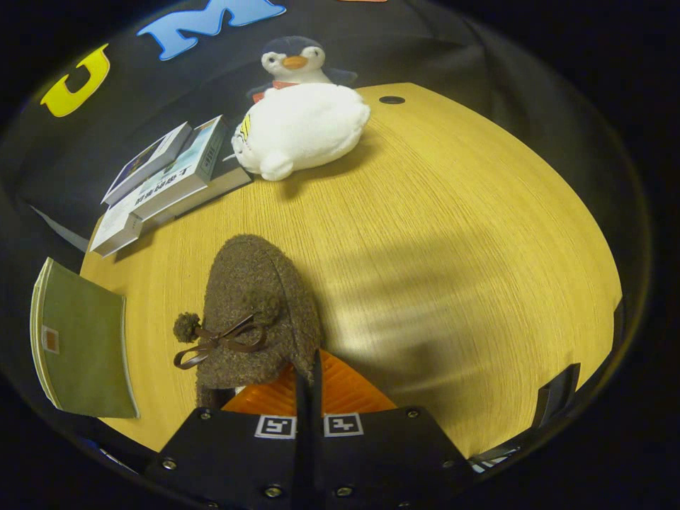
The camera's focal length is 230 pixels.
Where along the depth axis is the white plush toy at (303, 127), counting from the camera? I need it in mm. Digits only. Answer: 225
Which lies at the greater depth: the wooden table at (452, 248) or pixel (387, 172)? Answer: pixel (387, 172)
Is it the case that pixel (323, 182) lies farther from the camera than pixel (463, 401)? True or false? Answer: true
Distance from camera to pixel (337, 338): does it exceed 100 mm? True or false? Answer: true
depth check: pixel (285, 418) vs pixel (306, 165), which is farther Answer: pixel (306, 165)
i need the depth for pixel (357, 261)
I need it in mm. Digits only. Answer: 218
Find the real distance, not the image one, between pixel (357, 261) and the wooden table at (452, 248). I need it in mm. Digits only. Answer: 94
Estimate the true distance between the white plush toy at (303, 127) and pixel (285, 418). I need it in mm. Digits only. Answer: 286
